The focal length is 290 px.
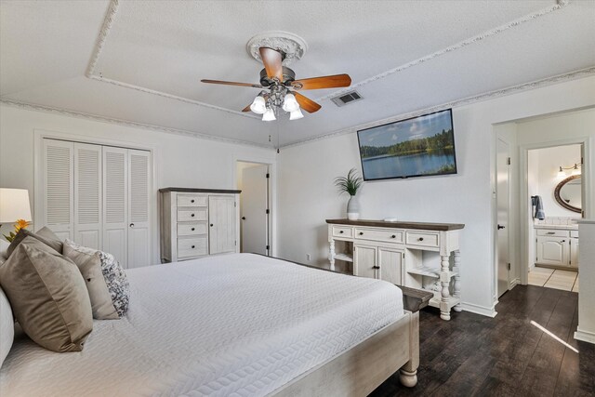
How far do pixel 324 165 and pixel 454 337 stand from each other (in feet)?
9.78

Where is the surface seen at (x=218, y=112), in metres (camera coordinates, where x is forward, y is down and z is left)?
(4.06, -1.22, 1.13)

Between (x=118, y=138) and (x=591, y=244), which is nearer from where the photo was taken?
(x=591, y=244)

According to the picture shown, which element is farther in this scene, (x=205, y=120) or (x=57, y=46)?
(x=205, y=120)

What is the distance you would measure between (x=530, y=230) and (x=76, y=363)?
6565 millimetres

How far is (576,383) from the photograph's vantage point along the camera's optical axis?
6.27 ft

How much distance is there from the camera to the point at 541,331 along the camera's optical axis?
2.67 metres

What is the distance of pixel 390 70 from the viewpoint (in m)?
2.89

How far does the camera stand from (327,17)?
2.08m

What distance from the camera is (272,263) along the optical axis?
8.40ft

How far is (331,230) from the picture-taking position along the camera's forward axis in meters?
4.04

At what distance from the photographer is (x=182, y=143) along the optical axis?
4.40m

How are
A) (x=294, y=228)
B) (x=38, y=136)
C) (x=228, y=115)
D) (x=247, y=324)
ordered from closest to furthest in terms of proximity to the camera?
(x=247, y=324)
(x=38, y=136)
(x=228, y=115)
(x=294, y=228)

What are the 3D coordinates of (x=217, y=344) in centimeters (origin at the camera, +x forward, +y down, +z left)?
(110, 56, 31)

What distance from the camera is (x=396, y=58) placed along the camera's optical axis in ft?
8.71

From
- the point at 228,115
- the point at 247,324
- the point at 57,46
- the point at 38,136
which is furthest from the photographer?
the point at 228,115

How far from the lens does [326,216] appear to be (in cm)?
473

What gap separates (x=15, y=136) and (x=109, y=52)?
1.66m

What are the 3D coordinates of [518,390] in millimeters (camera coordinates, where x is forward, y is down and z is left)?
(1845, 1232, -1420)

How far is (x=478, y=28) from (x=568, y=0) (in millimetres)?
512

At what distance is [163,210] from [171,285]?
249cm

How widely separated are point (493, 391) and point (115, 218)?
167 inches

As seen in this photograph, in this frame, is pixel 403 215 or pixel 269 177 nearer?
pixel 403 215
